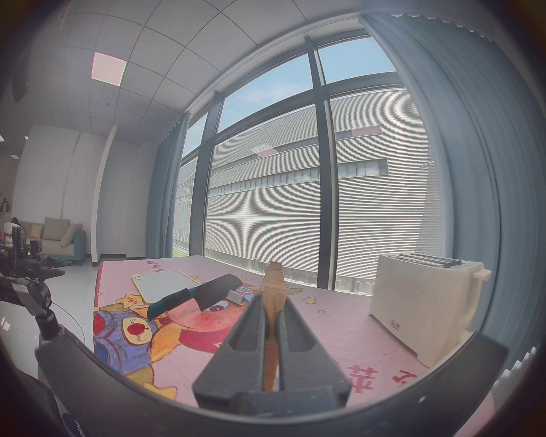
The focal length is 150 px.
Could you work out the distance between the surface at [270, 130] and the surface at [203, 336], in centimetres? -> 133.4
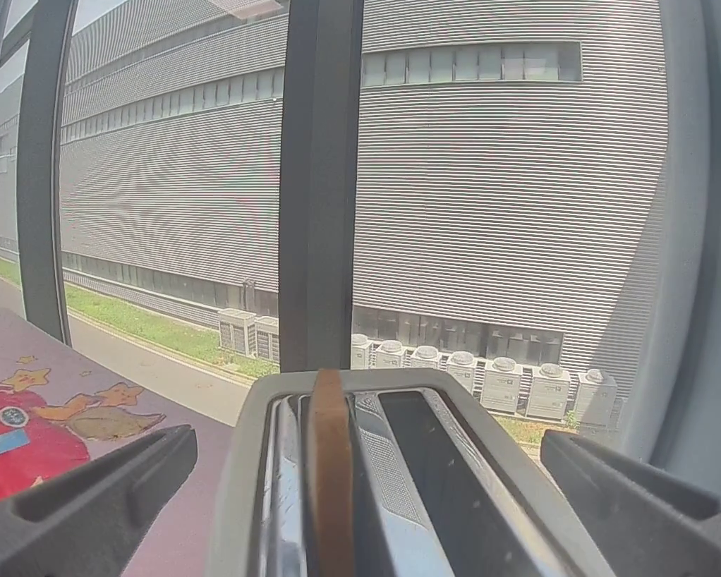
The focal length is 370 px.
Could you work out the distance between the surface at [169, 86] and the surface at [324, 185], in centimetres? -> 57.7
